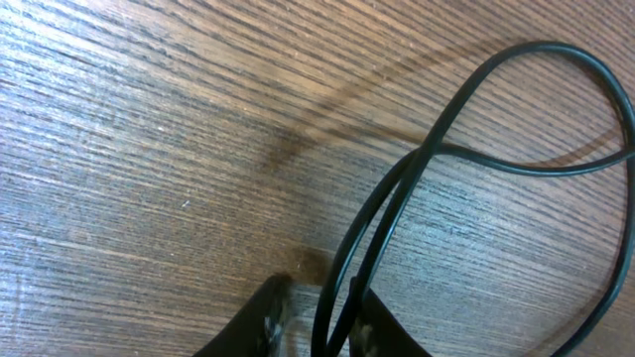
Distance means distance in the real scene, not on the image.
Measure the spot at pixel (454, 199) to the spot at pixel (38, 295), straight line.
Answer: 4.8 in.
Does the spot at pixel (97, 153) fall at a range of less than 6.7 in from the camera? Yes or no?
Answer: Yes.
distance from camera to the spot at pixel (435, 137)?
Answer: 3.9 in.
For this image, is the camera closer to the spot at pixel (38, 295) or not, when compared with the spot at pixel (444, 327)? Yes or no?
Answer: Yes.
